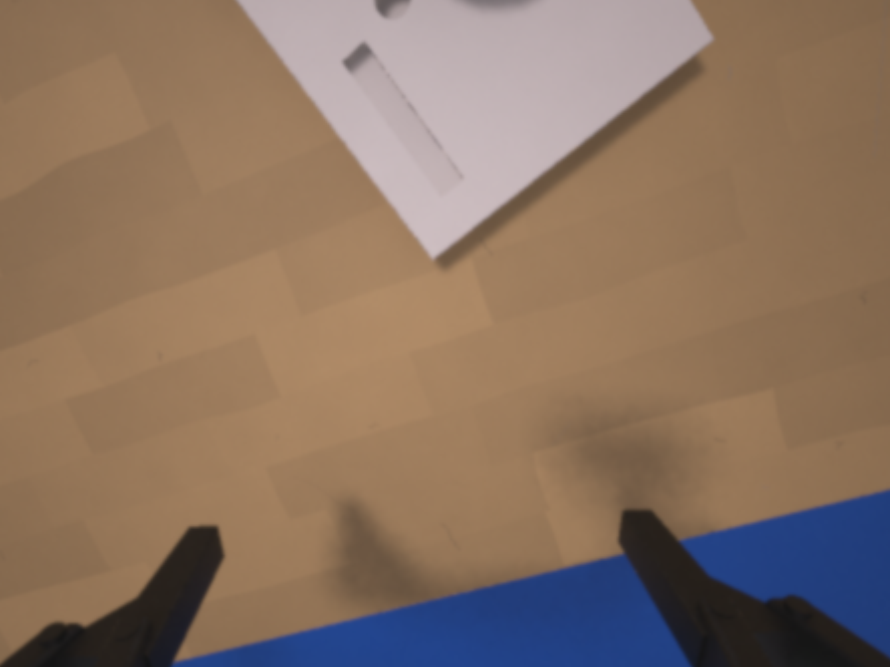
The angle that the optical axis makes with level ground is 79 deg.
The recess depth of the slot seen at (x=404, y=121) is 0.5cm.
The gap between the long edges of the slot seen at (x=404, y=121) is 1.0cm.
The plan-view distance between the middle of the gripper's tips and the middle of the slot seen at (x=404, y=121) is 11.6cm.
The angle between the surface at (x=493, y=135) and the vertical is 90 deg.
